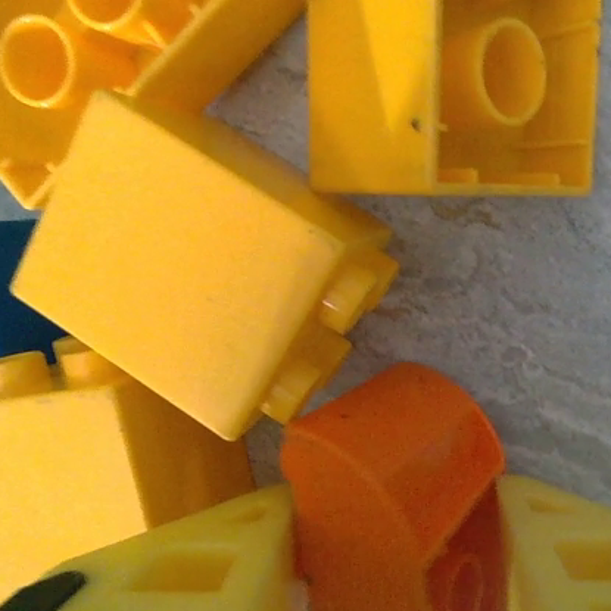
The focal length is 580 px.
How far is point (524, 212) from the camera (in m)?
0.095
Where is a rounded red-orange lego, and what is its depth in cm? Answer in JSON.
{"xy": [386, 485], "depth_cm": 7.5}
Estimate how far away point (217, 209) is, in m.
0.072
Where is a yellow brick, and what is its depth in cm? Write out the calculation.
Location: (190, 262)
Edge pixels: (58, 175), (343, 356)
Apparent span = sqrt((343 - 58)**2 + (356 - 175)**2) = 338 px
Actual span ~ 4.6 cm
Depth = focal length * actual span / apparent span = 580 * 4.6 / 338 = 7.9 cm
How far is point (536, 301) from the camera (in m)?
0.097
